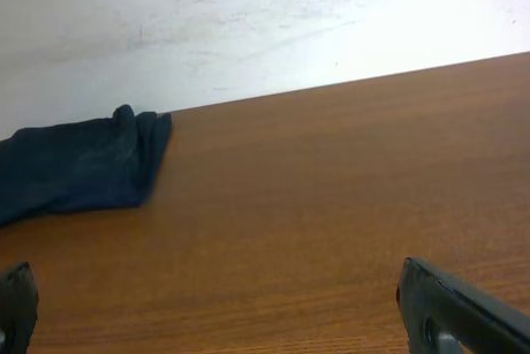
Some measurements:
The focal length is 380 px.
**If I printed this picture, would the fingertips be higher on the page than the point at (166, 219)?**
no

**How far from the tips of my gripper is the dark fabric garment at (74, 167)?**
approximately 41.9 cm

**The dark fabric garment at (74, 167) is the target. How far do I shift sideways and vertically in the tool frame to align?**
left by 18.5 cm and down by 15.9 cm

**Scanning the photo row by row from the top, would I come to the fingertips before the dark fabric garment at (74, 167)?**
no

